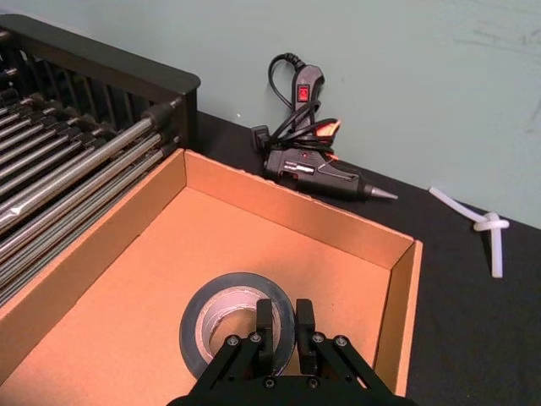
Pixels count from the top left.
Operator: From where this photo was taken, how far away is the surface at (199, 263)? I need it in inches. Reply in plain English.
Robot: The range from the camera to the surface at (199, 263) is 9.7 inches.
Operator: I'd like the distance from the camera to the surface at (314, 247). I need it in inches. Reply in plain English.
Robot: Along the camera's viewing axis, the surface at (314, 247) is 10.7 inches out.
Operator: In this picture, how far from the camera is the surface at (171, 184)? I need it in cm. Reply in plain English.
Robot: The distance between the lens and the surface at (171, 184) is 27.5 centimeters.
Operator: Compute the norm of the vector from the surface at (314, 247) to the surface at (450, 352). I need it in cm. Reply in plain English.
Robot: From the surface at (314, 247) to the surface at (450, 352) it is 11.9 centimeters.
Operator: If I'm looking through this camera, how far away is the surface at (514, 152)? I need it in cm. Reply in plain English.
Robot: From where the picture was taken, the surface at (514, 152) is about 27.9 centimeters away.
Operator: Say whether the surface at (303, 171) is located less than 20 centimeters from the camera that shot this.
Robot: No.
